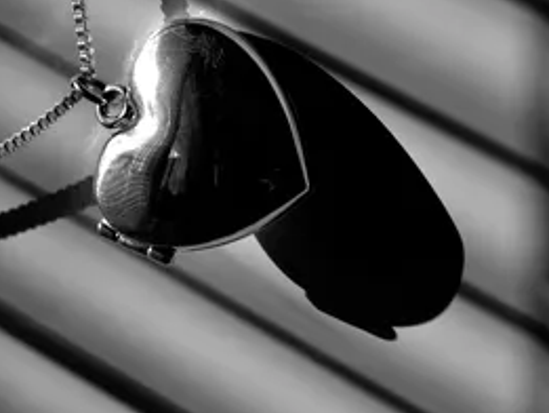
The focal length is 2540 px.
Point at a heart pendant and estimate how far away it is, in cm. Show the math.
Position in the image: (198, 146)
Edge pixels: (163, 262), (232, 30)
Size in the image = sqrt((232 - 163)**2 + (262 - 30)**2) = 242 px
Real size ~ 2.2 cm
Depth = focal length * real size / size in the image = 2540 * 2.2 / 242 = 23.1 cm
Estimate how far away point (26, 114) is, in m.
0.257
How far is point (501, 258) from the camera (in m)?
0.238
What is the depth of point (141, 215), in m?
0.234
